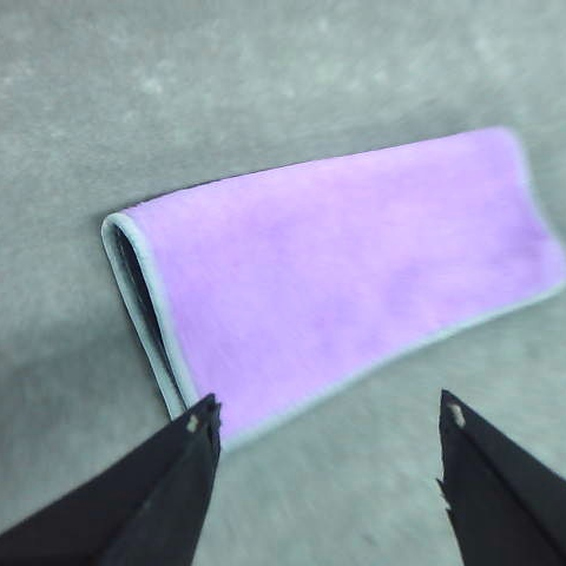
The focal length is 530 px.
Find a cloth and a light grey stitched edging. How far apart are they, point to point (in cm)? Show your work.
Cloth: at (271, 283), depth: about 25.8 cm
Light grey stitched edging: at (171, 372), depth: about 23.0 cm
Offset across the image: about 5.5 cm
Depth offset = 25.8 - 23.0 = 2.8 cm
Total distance = sqrt(offset across the image^2 + depth offset^2) = sqrt(5.5^2 + 2.8^2) = 6.2 cm
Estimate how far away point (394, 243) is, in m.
0.302
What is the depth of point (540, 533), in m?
0.076
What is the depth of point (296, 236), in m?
0.270
